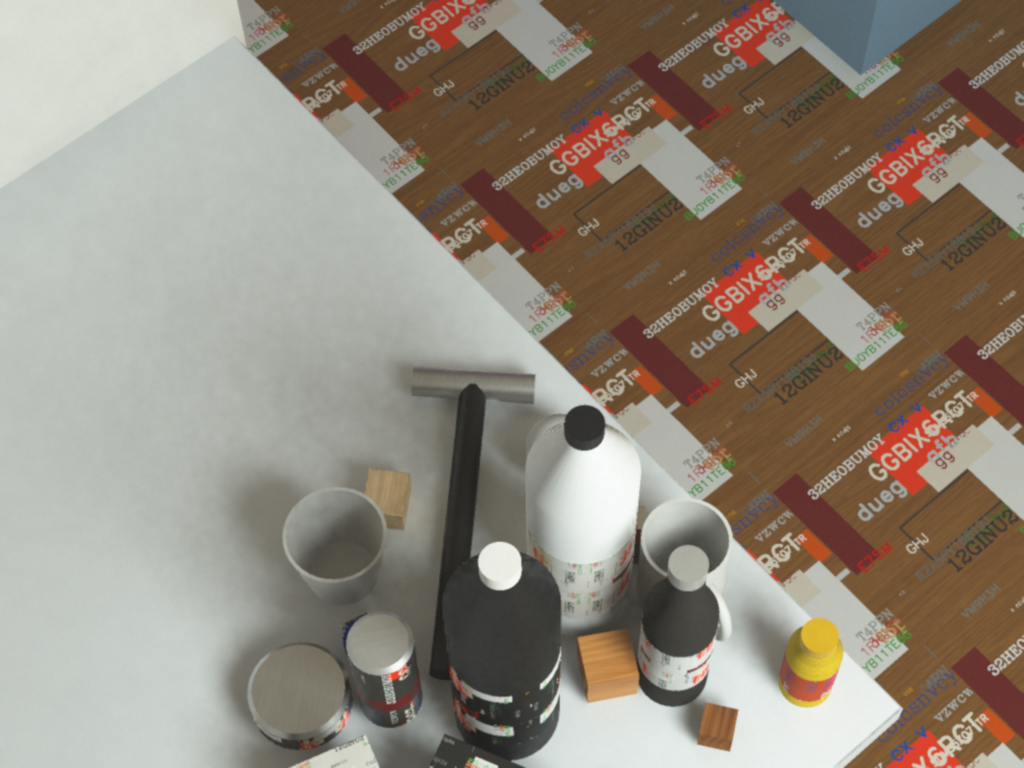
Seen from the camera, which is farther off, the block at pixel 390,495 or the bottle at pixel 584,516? The block
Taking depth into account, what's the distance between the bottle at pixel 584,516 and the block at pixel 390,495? ~0.29 metres
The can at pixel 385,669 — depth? ~1.58 metres
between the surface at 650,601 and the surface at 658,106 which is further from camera The surface at 658,106
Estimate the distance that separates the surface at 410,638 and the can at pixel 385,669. ~0.03 metres
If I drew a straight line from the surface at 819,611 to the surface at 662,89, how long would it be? ~0.82 metres
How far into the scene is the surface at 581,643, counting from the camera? ~1.69 metres
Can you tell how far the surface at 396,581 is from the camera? ~1.76 metres
